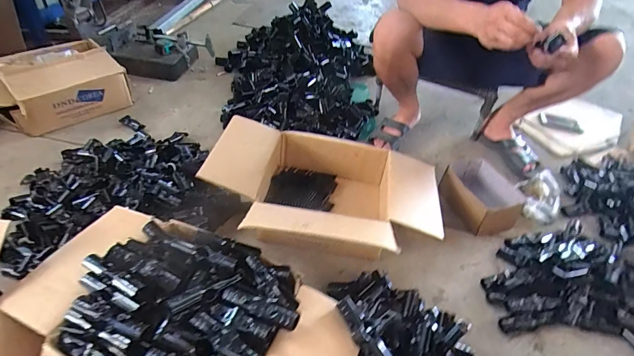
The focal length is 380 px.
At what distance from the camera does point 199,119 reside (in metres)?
1.251

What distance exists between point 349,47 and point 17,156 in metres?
1.256

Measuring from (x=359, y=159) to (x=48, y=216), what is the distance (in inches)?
30.14

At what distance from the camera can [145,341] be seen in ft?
1.927

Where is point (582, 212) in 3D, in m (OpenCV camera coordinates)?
(0.805, 0.105, 1.148)

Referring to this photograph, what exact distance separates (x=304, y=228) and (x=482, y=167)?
0.679m

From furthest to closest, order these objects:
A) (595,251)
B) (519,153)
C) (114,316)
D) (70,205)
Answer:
1. (519,153)
2. (595,251)
3. (70,205)
4. (114,316)

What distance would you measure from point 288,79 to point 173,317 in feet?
2.955

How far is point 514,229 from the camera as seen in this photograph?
3.686 feet

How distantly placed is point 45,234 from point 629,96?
2.474m

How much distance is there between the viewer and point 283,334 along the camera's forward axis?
0.616 m

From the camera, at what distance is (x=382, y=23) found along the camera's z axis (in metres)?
0.981

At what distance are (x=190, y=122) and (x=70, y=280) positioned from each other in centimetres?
68.4

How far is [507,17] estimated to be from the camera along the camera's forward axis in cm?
75.5

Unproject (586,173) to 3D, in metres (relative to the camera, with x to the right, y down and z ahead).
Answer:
(0.887, -0.016, 1.244)

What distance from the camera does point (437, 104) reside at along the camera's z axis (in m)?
1.464

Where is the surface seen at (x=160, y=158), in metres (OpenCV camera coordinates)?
(-0.422, -0.053, 1.019)

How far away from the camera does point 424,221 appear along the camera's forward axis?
875 mm

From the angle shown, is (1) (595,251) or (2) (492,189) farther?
(2) (492,189)

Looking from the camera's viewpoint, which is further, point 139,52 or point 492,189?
point 139,52

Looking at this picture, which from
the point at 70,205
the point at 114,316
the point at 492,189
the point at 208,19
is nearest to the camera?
the point at 114,316

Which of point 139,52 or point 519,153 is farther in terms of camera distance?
point 139,52

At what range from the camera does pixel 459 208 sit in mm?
1059
